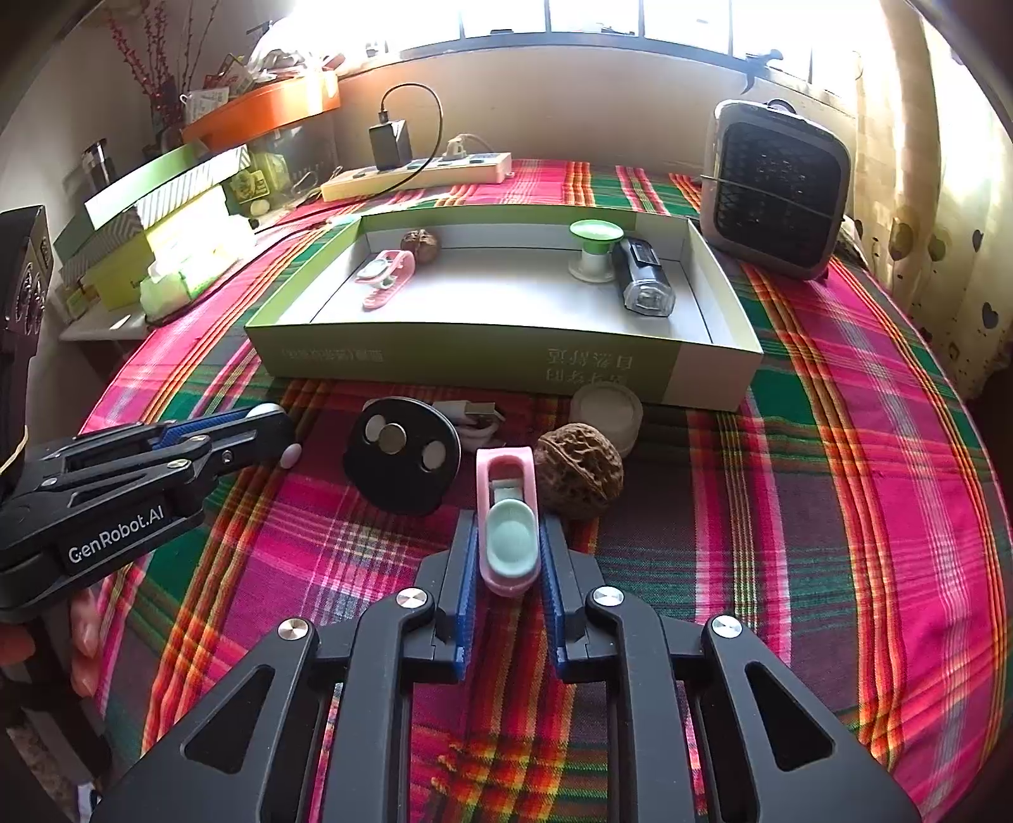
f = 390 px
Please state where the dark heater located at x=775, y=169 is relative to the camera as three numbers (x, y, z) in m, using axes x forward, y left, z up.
[0.180, -0.192, 0.180]
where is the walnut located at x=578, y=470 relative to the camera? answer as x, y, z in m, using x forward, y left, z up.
[0.116, -0.022, -0.014]
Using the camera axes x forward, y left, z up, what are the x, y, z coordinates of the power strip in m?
[0.380, 0.040, 0.294]
